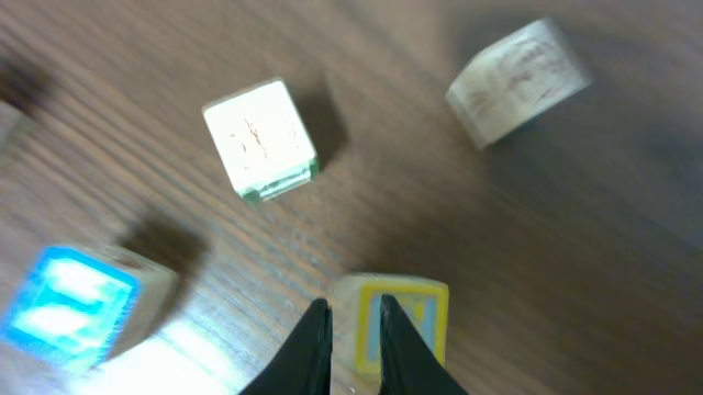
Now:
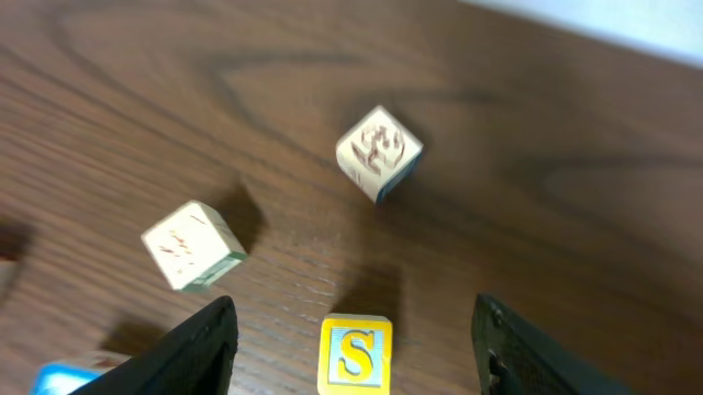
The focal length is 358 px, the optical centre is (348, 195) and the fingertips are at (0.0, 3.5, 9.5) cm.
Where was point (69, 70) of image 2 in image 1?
out of view
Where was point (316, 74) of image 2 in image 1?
out of view
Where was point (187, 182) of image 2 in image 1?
[258, 65]
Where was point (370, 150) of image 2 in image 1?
[516, 74]
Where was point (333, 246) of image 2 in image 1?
[423, 185]
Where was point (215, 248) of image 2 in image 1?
[297, 147]
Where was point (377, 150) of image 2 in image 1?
[526, 76]
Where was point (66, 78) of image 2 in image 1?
out of view
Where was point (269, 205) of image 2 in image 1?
[356, 118]
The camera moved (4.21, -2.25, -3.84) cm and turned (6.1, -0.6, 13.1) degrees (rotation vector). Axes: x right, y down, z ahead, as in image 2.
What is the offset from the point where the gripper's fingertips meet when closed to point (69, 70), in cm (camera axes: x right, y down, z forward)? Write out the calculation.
In image 1: out of view, so can't triangulate
Depth by eye ≈ 21.5 cm
Right of the camera ≈ -17.0 cm
Down from the camera ≈ -7.6 cm
From the fingertips = (right, down, depth) − fingertips = (-17.0, -7.6, 21.5) − (0.0, 3.5, 9.5) = (-17.0, -11.1, 12.0) cm
If I closed now, would that point be between the fingertips? no
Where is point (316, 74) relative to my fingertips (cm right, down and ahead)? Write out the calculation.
In image 1: out of view, so can't triangulate
Depth by eye ≈ 21.3 cm
Right of the camera = (x − centre x) × depth ÷ focal length = (316 − 348) × 21.3 ÷ 358 = -1.9 cm
Down from the camera = (y − centre y) × depth ÷ focal length = (74 − 195) × 21.3 ÷ 358 = -7.2 cm
From the fingertips = (right, down, depth) − fingertips = (-1.9, -7.2, 21.3) − (0.0, 3.5, 9.5) = (-1.9, -10.7, 11.8) cm
If I closed now, would that point be between the fingertips? no
